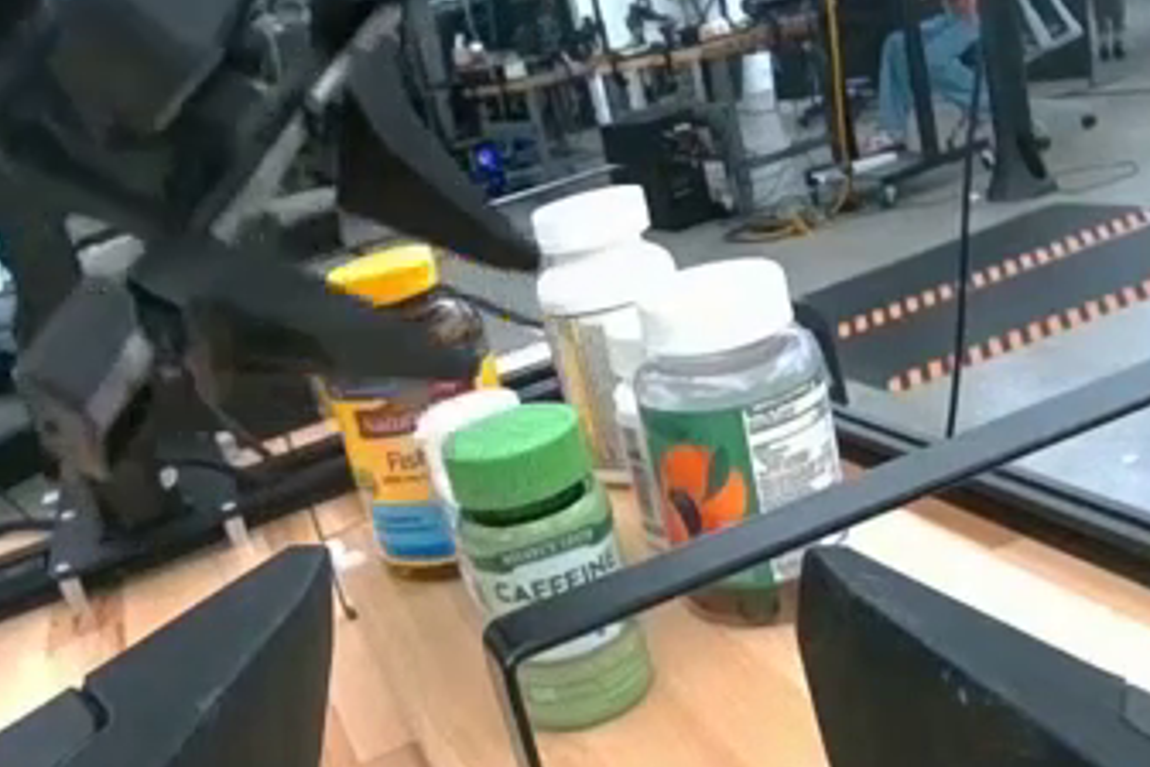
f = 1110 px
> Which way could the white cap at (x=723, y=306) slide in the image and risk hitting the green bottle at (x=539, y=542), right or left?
left
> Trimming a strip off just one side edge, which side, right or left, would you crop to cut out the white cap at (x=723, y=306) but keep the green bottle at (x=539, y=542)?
right
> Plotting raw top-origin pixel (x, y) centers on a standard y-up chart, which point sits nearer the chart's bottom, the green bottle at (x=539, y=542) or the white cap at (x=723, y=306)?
the white cap
